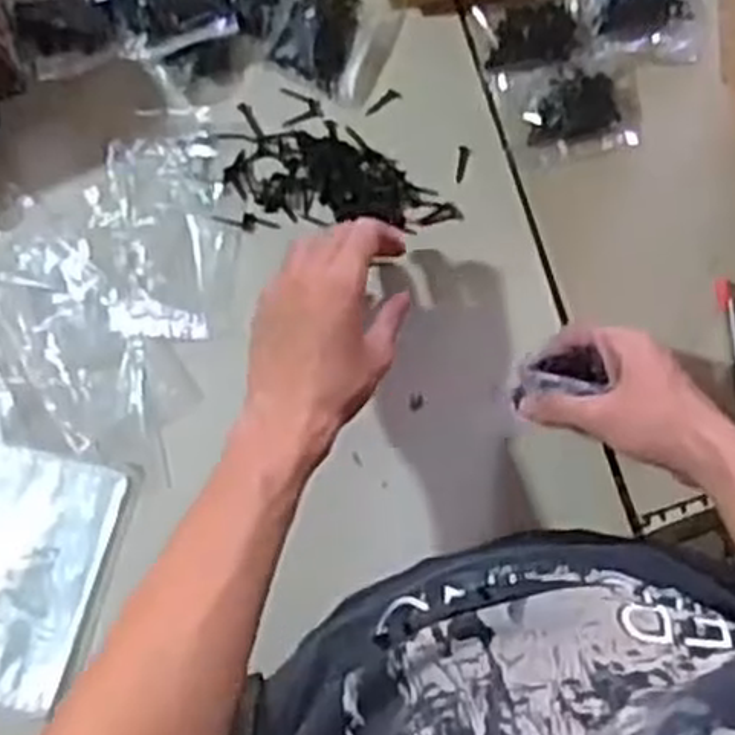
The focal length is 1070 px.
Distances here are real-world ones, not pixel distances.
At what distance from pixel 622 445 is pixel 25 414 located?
1.192 feet

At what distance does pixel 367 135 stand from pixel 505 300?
0.138 meters

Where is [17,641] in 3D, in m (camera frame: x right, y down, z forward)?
(-0.209, 0.166, 0.684)

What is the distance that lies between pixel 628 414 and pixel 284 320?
7.65 inches

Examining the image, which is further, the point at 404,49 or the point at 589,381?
the point at 404,49

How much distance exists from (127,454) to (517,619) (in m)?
0.348

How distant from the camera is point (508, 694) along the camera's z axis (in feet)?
1.192

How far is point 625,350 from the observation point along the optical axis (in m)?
0.599

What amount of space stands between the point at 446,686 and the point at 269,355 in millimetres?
235

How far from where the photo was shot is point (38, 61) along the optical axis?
70.1 cm

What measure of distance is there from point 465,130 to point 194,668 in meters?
0.400

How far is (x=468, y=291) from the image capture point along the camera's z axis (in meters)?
0.689

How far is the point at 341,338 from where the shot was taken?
0.576 m

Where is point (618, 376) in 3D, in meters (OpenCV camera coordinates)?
(0.143, 0.005, 0.595)

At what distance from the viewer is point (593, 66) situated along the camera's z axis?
2.262ft

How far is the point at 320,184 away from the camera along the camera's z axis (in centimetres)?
69.3

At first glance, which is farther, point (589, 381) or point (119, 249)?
point (119, 249)

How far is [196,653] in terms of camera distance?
17.38 inches

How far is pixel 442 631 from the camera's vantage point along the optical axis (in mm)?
411

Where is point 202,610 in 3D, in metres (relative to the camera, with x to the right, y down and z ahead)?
(-0.066, 0.100, 0.454)
